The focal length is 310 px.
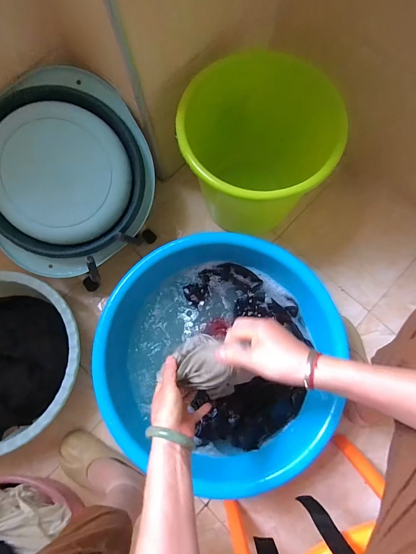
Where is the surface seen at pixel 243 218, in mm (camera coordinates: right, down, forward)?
(95, -159, 848)

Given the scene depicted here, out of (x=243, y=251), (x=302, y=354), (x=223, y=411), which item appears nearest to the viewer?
(x=302, y=354)

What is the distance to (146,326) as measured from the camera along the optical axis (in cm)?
73.3

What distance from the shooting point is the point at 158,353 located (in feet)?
2.345

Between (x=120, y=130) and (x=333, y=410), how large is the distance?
2.277 feet

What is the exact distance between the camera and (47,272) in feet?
2.323

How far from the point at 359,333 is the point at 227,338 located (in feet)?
1.659

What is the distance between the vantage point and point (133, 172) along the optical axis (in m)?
0.669

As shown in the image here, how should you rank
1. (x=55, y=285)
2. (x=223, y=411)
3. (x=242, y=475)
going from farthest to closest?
1. (x=55, y=285)
2. (x=223, y=411)
3. (x=242, y=475)

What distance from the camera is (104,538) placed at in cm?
42.6

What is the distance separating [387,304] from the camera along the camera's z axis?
0.789 meters

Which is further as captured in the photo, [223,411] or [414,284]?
[414,284]

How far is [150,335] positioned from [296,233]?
0.464m

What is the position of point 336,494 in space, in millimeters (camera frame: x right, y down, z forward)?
(292, 494, 716)

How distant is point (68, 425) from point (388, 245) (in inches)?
36.28

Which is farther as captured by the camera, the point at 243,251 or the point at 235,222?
the point at 235,222

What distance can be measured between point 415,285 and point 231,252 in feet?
1.571

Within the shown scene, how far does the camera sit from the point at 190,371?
49.1 cm

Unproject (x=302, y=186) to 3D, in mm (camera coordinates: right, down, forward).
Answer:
(172, -165, 571)

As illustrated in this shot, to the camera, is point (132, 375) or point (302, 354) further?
point (132, 375)

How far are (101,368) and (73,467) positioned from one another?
272 mm

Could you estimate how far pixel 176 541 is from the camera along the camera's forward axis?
0.326 m

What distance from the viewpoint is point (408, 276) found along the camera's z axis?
79.6cm
